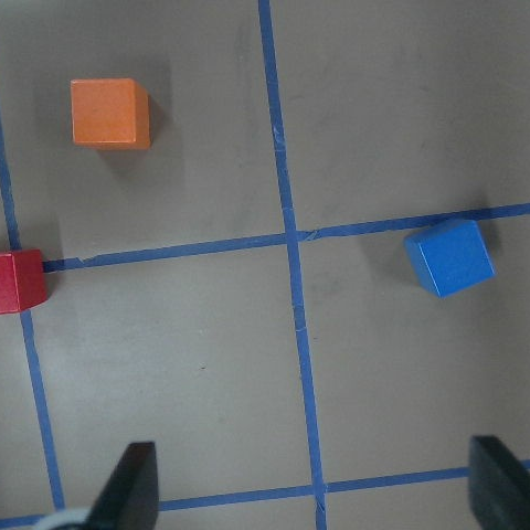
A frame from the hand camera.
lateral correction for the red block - 22.9 cm to the left.
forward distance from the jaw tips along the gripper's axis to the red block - 25.2 cm.
